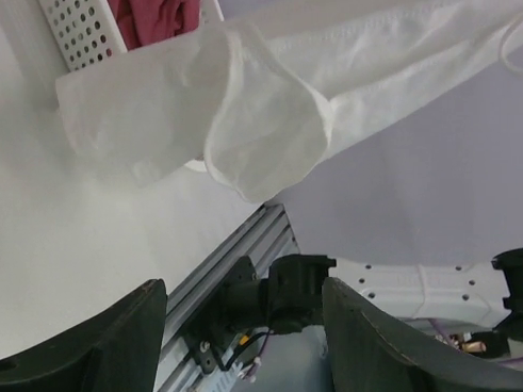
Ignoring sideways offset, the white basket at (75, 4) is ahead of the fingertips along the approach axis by 297 mm.
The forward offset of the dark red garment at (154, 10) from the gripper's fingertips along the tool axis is 377 mm.
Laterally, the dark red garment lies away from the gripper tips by 94 mm left.
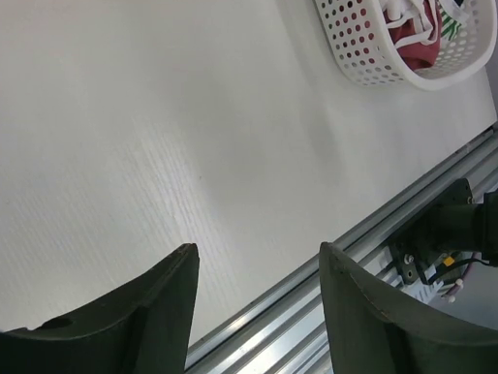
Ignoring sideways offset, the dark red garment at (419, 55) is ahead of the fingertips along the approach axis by 317 mm.
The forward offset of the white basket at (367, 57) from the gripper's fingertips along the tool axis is 273 mm.
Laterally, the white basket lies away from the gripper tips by 109 mm right.
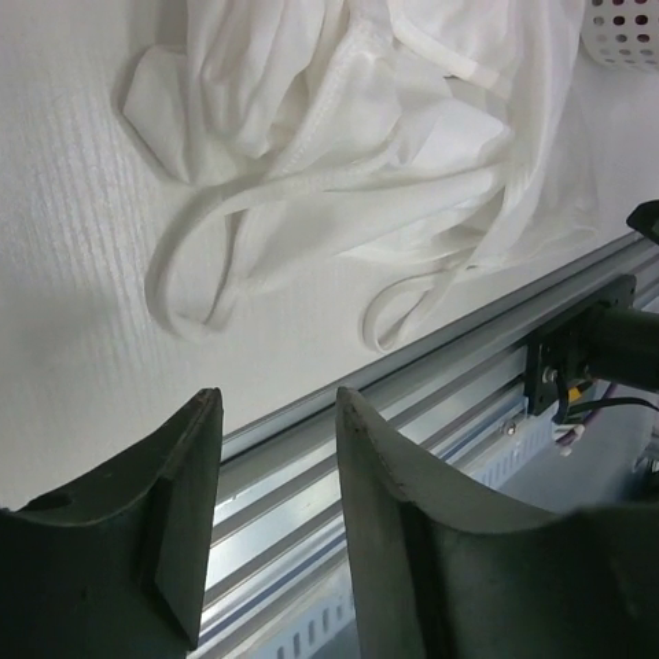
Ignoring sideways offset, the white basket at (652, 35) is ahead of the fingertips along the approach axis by 238 mm.
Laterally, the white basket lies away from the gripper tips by 209 mm right.
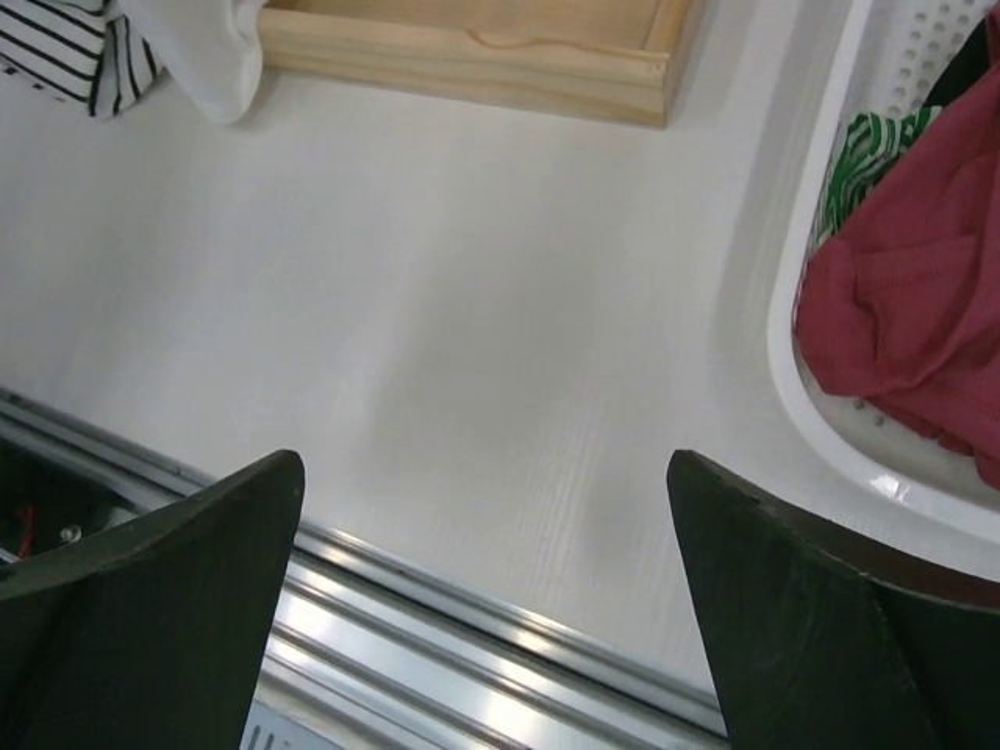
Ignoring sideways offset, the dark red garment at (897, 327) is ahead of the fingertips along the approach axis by 123 mm.
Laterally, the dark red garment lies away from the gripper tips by 193 mm right.
